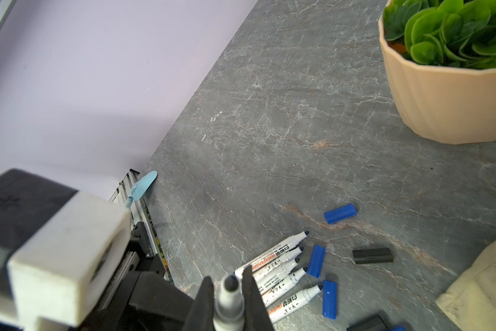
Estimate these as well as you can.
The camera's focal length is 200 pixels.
<question>For lining up with the white pen at 290,242, which lateral direction is correct for the gripper?</question>
<answer>right</answer>
<question>Please determine whether the blue pen cap at 344,212 exceeds 20 inches in straight-line distance from the gripper's fingertips. True or false?</question>
<answer>false</answer>
